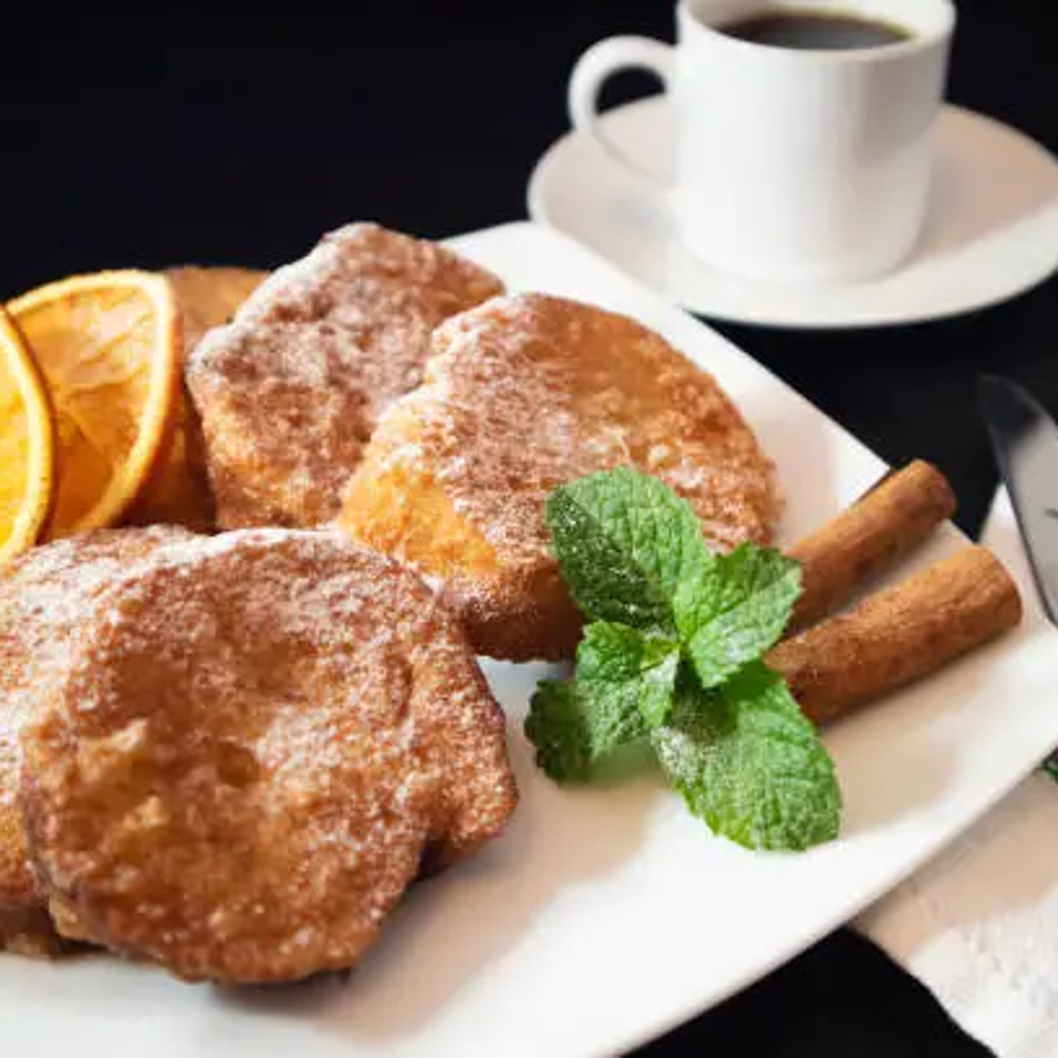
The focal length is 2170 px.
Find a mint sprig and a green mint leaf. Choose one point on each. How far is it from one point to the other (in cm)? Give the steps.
Mint sprig: pixel (680, 665), depth ≈ 37.3 cm
Green mint leaf: pixel (750, 763), depth ≈ 36.2 cm
Offset across the image ≈ 1.9 cm
Depth offset = 37.3 − 36.2 = 1.1 cm
Distance = √(offset across the image² + depth offset²) = √(1.9² + 1.1²) = 2.2 cm
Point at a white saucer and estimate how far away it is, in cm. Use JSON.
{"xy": [940, 278], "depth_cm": 54.3}
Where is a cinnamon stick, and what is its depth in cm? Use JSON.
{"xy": [898, 634], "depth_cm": 39.0}
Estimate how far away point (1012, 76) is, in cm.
72.0
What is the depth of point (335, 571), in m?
0.370
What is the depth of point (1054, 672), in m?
0.392
